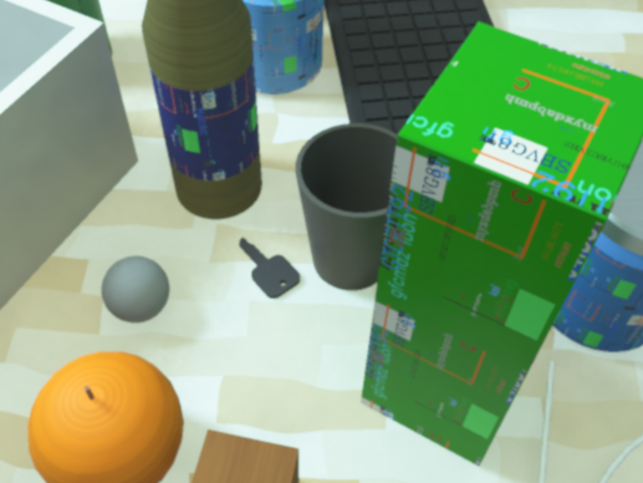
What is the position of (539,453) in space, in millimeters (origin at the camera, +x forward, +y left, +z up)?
(415, -117, -114)

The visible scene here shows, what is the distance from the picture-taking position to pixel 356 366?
44.3 centimetres

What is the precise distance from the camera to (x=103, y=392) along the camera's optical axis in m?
0.354

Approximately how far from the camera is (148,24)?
1.297 feet

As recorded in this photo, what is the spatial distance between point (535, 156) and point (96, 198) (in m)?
0.338

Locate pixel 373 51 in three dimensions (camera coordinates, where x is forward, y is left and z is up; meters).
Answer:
(0.587, -0.040, 0.147)

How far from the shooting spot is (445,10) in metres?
0.613

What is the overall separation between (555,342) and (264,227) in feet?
0.641

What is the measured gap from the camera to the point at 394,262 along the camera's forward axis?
12.24 inches

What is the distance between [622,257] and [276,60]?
10.98 inches

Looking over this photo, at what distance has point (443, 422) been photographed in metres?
0.393

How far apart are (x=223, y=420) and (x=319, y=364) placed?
0.209 feet

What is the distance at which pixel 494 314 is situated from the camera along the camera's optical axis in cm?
30.2

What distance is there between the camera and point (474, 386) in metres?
0.350

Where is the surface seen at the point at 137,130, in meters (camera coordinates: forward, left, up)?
(0.553, 0.136, 0.082)

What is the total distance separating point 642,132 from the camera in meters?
0.257
